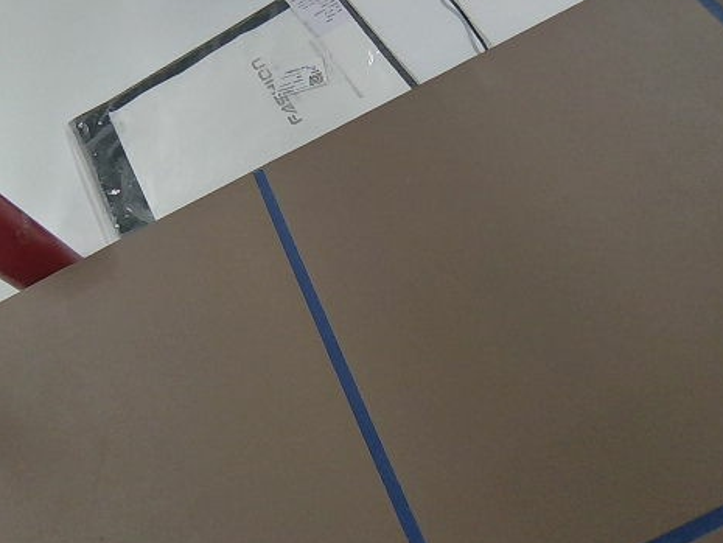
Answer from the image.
[request] Figure out whether the spot at [142, 285] or the spot at [101, 83] is nearer the camera.
[reply] For the spot at [101, 83] versus the spot at [142, 285], closer to the camera is the spot at [142, 285].
[request] Figure out whether the spot at [551, 503] or the spot at [94, 395] is nearer the camera.
[reply] For the spot at [94, 395] versus the spot at [551, 503], closer to the camera is the spot at [551, 503].
[request] How far does the camera sit from the spot at [467, 119] in metres?
[reply] The camera is separated from the spot at [467, 119] by 0.606 m.
[request] How far is the spot at [86, 470] from me, looking through this camera in metres?
[reply] The range from the camera to the spot at [86, 470] is 0.551 m.
[request] The spot at [160, 349] — depth in metres?
[reply] The depth of the spot at [160, 349] is 0.581 m.
[request] How far apart are the spot at [101, 83] and the spot at [467, 119] in real space, point to point in metres?
[reply] A straight line from the spot at [101, 83] to the spot at [467, 119] would be 0.511 m long.
